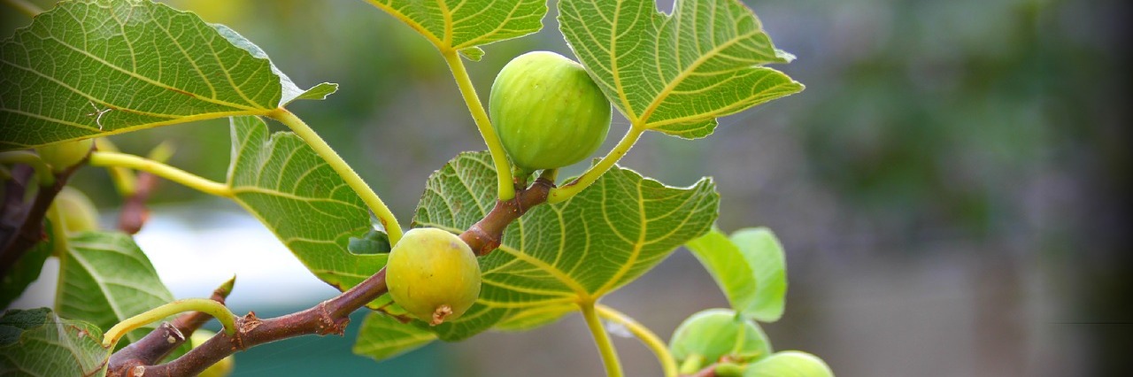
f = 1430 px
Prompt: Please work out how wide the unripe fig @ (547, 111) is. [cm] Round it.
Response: 4 cm, roughly.

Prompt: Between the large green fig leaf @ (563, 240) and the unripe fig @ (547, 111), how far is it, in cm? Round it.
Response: The distance is about 8 cm.

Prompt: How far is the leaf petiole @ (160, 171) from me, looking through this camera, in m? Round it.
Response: Looks like 0.51 m.

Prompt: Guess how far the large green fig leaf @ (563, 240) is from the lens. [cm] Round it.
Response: Roughly 50 cm from the viewpoint.

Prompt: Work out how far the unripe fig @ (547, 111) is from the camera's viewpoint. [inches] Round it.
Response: About 17 in.

